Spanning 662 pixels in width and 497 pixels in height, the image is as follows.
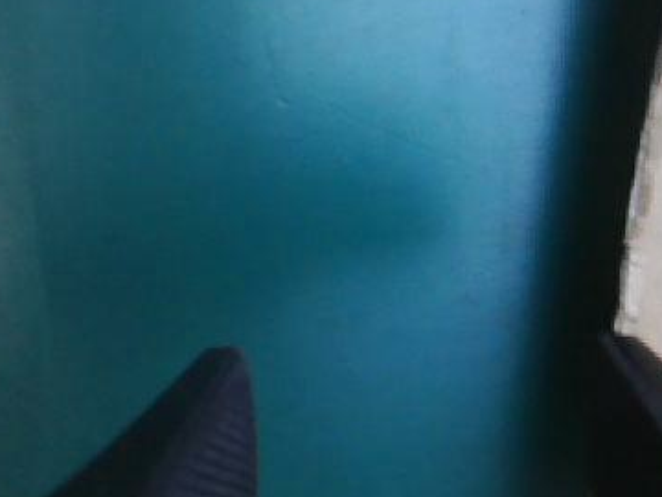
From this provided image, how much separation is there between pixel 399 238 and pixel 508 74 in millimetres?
35

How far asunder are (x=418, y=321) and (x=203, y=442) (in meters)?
0.076

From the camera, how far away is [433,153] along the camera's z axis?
0.157m

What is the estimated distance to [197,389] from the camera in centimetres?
10.4

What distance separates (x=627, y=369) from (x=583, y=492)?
0.292 feet

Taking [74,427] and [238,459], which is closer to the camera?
[238,459]

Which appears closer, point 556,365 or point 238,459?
point 238,459

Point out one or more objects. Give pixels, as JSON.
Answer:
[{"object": "dark band", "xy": [642, 48]}]

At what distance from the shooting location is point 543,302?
0.556 ft

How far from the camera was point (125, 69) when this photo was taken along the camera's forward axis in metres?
0.145

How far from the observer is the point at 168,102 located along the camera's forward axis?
14.8 cm

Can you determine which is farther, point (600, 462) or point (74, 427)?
point (74, 427)

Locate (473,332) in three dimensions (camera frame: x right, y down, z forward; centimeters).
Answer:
(2.7, 1.6, 16.9)

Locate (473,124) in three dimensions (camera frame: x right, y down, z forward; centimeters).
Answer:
(2.5, -2.2, 15.6)

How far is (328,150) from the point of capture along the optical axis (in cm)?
15.4

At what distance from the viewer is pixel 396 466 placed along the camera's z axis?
0.176 meters

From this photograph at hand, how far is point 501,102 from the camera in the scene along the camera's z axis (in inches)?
6.12

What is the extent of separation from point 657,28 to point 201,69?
0.080 meters
